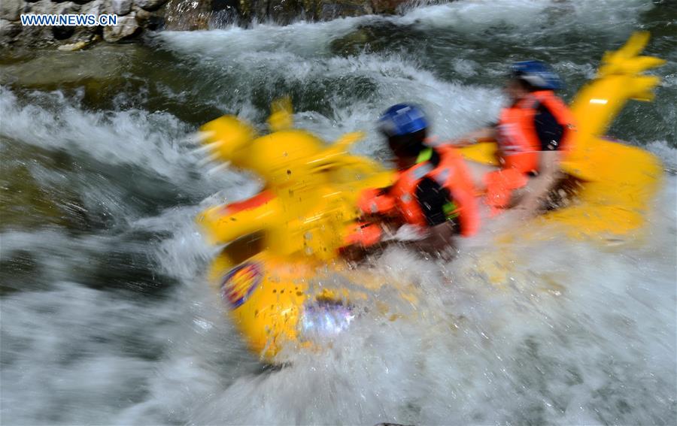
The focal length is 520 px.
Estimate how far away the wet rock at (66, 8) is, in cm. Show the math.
Endpoints: (55, 8), (80, 7)
Real span ≈ 33.3 cm
Span in pixels = sqrt((80 - 55)^2 + (8 - 7)^2) = 25 px
Depth = focal length * real span / span in pixels = 520 * 33.3 / 25 = 692.6 cm
